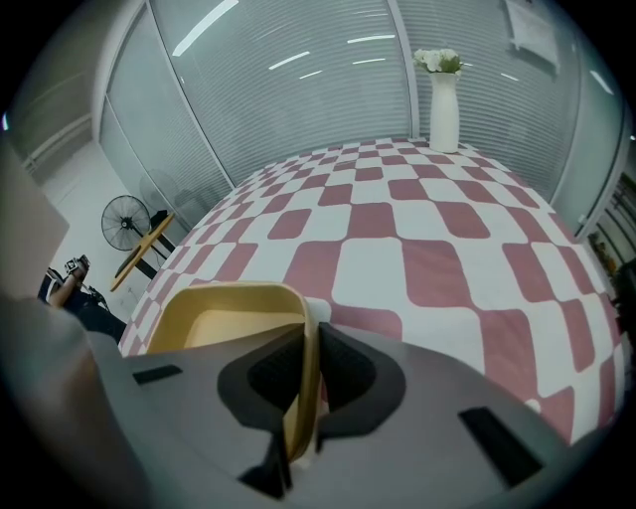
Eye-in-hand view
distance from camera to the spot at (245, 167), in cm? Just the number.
78.3
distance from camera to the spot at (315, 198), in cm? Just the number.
29.8
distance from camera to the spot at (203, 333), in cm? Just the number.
13.4
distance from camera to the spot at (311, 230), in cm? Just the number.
23.0
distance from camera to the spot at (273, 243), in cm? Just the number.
23.5
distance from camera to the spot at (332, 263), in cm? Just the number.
17.5
